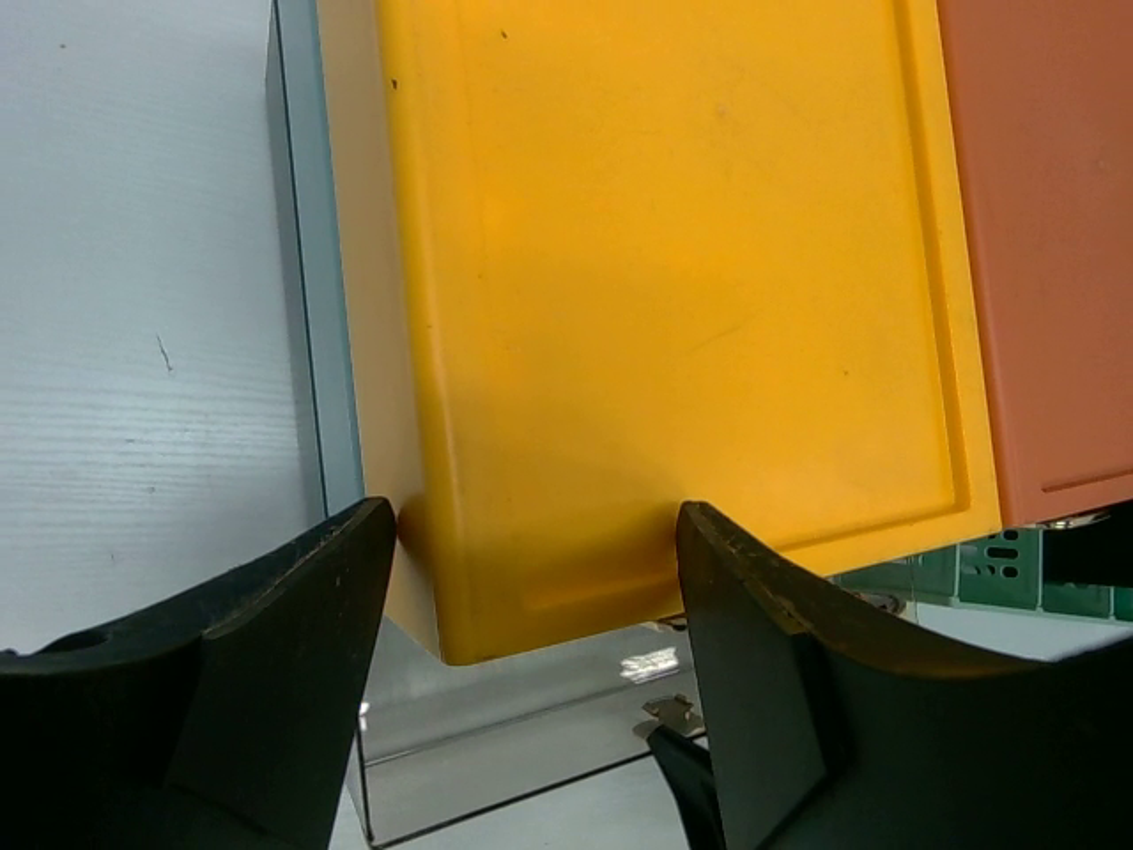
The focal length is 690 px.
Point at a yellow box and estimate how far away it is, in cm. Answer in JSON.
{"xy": [662, 266], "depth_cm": 14.9}
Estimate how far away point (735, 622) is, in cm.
9.9
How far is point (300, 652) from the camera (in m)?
0.099
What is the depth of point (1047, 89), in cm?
20.4
